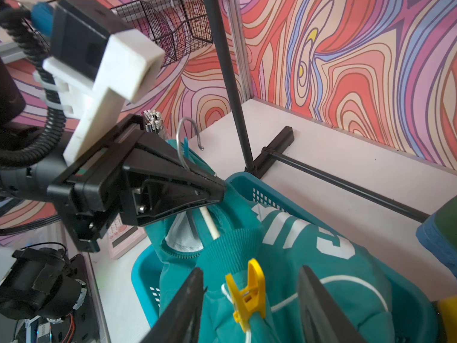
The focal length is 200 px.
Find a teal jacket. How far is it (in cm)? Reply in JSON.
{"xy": [334, 261], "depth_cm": 19.2}
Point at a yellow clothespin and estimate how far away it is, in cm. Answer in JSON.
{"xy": [244, 312], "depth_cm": 11.5}
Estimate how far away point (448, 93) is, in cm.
42.6
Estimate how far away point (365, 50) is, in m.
0.499
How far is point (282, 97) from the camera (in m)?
0.781
